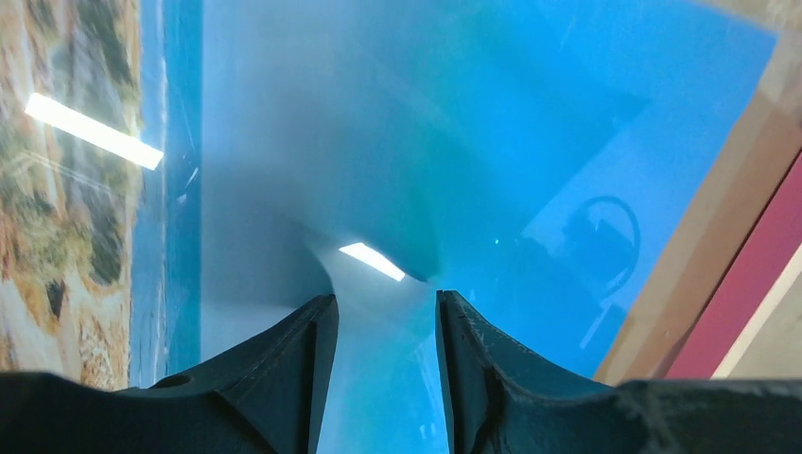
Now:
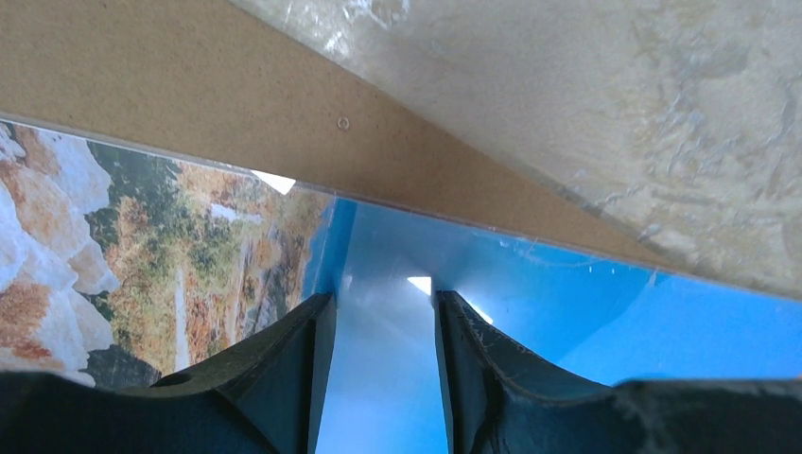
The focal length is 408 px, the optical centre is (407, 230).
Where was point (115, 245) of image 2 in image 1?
out of view
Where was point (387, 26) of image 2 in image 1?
out of view
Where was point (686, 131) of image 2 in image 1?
out of view
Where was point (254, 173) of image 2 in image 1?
out of view
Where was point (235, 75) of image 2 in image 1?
out of view
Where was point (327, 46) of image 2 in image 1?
out of view
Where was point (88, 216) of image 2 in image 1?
out of view
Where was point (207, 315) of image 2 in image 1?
out of view
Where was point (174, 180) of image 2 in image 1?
out of view
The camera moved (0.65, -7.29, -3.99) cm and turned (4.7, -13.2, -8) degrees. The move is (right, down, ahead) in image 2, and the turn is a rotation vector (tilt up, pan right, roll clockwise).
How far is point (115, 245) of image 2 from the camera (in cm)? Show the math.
Match in image 1: out of view, so can't triangulate
Depth ~ 14.4 cm
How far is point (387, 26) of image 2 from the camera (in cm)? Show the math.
Match in image 1: out of view, so can't triangulate
Depth ~ 12.1 cm
